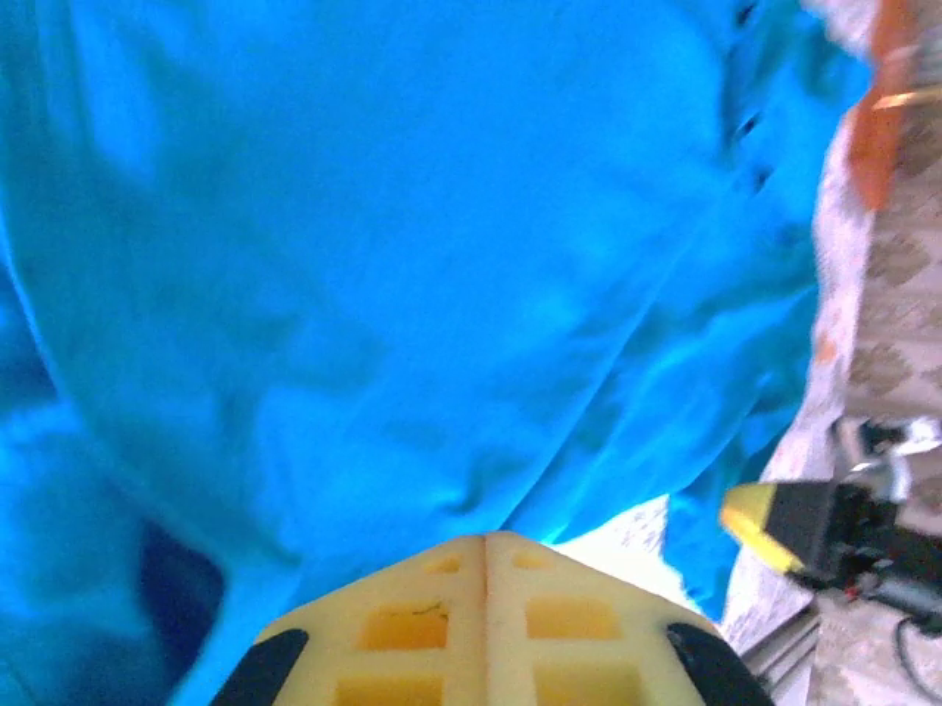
Move the jaws to point at the cloth at (370, 221): how far each way?
3.8 centimetres to the left, then 2.8 centimetres up
If the gripper moves 20 centimetres in the direction it points, is it still short of the cloth at (370, 221), or not?
no
